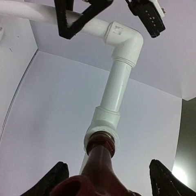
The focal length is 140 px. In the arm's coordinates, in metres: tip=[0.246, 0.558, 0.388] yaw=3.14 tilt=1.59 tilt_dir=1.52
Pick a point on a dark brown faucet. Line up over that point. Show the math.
Dark brown faucet: pixel (101, 157)
Going straight down, the gripper lands at: (101, 166)
Error right in the image: about 0.001 m
Error up in the image: about -0.009 m (as if seen from straight overhead; perspective puts the point's pixel above the landing spot)
Image right, in the arm's axes = (cos(yaw), sin(yaw)) = (cos(3.14), sin(3.14)) = (-1.000, 0.002)
Image up, in the arm's axes = (-sin(yaw), cos(yaw)) = (-0.002, -1.000)
Move = error right * image right + error up * image up = 0.001 * (-1.000, 0.002) + (-0.009) * (-0.002, -1.000) = (-0.001, 0.009) m
Goal = tip + move = (0.246, 0.558) + (-0.001, 0.009) = (0.245, 0.567) m
Distance to move = sqrt((-0.001)^2 + 0.009^2) = 0.009 m
Lined up before moving (within 0.02 m)? 0.009 < 0.02, so yes
